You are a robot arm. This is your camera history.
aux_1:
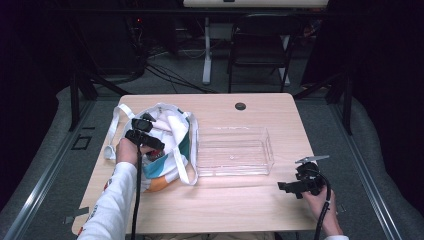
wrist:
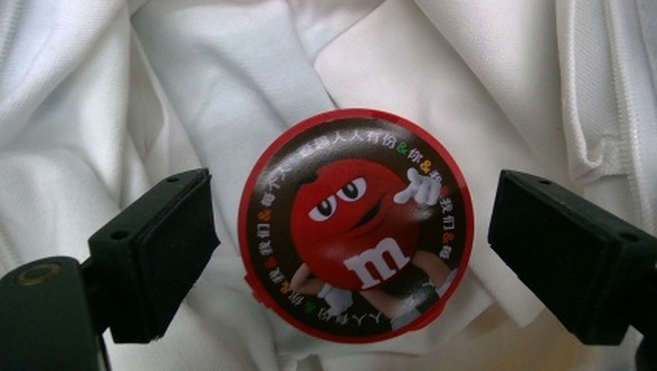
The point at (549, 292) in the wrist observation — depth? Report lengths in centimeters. 8
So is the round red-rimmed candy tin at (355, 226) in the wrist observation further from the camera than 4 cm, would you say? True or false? true
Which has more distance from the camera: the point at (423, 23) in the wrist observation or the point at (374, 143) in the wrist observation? point at (423, 23) in the wrist observation
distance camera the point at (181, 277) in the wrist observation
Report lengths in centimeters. 8
